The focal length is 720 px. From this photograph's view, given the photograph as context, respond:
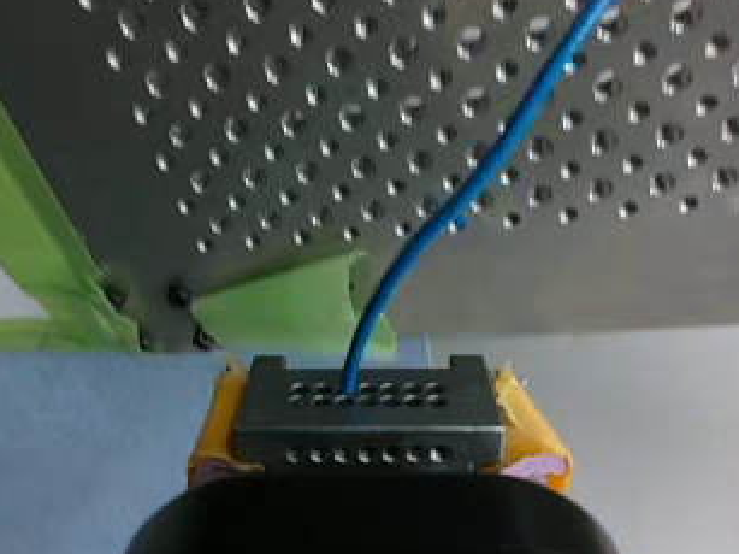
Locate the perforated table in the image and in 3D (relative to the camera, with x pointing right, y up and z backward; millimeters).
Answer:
[687,227], at (116, 18, -268)

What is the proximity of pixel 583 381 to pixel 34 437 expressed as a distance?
0.999 ft

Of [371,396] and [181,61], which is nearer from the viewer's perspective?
[371,396]

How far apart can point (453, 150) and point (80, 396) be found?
0.26 meters

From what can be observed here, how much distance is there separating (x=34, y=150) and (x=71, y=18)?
60 mm

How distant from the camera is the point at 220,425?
0.11 m

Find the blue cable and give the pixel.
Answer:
(497,155)

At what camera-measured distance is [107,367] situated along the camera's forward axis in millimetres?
378

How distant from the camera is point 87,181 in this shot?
272mm

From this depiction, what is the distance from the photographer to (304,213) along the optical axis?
0.905 ft

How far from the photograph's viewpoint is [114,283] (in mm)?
313

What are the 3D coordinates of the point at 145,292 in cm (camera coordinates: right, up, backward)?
(-9.8, -0.7, -31.6)

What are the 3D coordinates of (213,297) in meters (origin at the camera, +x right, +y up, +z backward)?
(-0.068, -0.009, -0.311)

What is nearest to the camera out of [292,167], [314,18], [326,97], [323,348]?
[314,18]

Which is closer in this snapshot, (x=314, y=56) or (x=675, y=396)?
(x=314, y=56)

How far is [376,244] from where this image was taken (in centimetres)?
28.5

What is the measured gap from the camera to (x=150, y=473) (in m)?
0.43

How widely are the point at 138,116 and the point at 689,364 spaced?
25.8 cm

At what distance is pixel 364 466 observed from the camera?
4.27 inches
